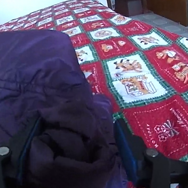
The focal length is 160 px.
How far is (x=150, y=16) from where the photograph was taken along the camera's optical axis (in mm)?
2259

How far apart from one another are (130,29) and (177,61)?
22.8cm

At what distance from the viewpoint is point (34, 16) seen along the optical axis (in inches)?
39.36

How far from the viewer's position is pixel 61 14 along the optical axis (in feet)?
2.491

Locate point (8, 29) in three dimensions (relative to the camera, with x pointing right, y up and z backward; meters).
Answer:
(-0.559, 0.422, -0.888)

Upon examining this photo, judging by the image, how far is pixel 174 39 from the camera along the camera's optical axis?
0.356 meters

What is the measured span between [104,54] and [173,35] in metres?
0.195

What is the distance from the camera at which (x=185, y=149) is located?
0.161 meters

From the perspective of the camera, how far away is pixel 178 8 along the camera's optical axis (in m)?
1.722

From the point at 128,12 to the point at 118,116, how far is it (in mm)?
2940

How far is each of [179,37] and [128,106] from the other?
25.1 cm

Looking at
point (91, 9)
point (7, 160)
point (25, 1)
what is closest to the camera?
point (7, 160)

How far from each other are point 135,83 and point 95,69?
9.7cm

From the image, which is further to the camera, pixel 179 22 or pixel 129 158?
pixel 179 22

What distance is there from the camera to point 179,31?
1.689 meters

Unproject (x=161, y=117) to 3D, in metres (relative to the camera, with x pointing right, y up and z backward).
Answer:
(0.096, -0.034, -0.215)

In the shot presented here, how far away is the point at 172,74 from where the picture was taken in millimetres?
274

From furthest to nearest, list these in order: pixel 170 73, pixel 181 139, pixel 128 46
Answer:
1. pixel 128 46
2. pixel 170 73
3. pixel 181 139

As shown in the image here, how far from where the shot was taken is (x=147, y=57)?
330mm

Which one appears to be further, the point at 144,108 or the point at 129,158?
the point at 144,108

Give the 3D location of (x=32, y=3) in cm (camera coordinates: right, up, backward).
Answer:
(-82.9, 124.2, -182.7)

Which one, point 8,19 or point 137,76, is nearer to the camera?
point 137,76

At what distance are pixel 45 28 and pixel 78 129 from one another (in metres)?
0.666
